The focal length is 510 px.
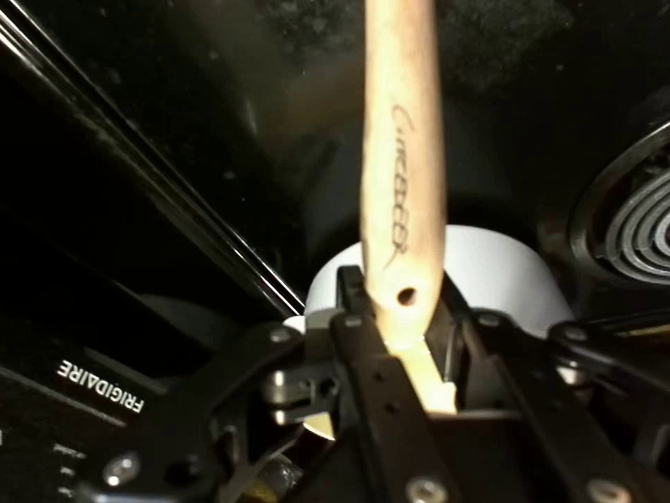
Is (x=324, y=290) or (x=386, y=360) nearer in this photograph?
(x=386, y=360)

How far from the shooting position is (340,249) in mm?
456

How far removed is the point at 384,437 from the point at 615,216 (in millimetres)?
386

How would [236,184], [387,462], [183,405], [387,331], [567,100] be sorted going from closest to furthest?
[387,462], [183,405], [387,331], [567,100], [236,184]

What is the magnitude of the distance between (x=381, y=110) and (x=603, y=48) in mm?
232

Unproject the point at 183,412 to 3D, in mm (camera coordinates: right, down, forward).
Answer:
(-28, 30, 93)

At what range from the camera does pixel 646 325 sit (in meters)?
0.545

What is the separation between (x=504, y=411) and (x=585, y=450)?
2.2cm

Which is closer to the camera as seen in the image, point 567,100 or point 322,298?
point 567,100

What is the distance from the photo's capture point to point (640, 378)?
109 mm

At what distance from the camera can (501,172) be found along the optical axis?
1.266ft

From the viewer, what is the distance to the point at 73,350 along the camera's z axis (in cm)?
26.2

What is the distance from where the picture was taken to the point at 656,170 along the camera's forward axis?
37.0 centimetres

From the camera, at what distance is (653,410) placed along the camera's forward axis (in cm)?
10.7

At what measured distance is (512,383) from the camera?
0.324 feet

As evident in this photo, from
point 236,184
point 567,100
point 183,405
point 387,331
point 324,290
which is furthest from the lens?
point 324,290

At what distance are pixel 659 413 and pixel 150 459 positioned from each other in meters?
0.097

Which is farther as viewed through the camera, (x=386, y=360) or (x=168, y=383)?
(x=168, y=383)

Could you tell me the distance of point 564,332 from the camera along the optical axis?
125mm

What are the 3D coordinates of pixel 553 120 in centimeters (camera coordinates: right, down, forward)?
(14.3, -8.6, 34.7)

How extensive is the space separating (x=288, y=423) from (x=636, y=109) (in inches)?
12.88

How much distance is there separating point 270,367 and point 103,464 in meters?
0.038

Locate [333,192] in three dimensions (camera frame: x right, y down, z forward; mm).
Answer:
(-1, -46, 398)
